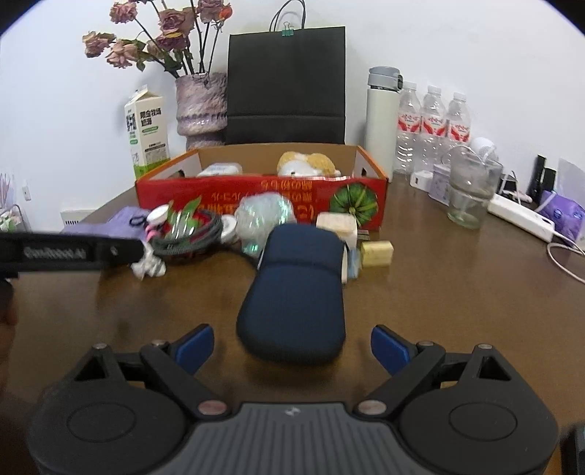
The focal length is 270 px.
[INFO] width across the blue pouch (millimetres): 68
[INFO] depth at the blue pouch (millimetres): 185
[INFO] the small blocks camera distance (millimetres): 257
